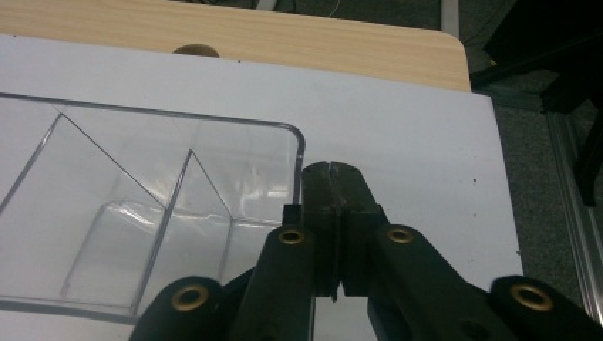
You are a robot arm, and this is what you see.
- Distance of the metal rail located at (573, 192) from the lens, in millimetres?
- 854 millimetres.
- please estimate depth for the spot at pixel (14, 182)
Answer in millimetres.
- Maybe 202 millimetres.
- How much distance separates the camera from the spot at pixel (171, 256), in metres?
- Its depth is about 0.178 metres.
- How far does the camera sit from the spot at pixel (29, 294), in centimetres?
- About 16.9 centimetres from the camera.
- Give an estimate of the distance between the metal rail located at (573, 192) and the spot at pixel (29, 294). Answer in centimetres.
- 113.8 centimetres or so.
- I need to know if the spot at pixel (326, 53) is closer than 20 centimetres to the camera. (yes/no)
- No
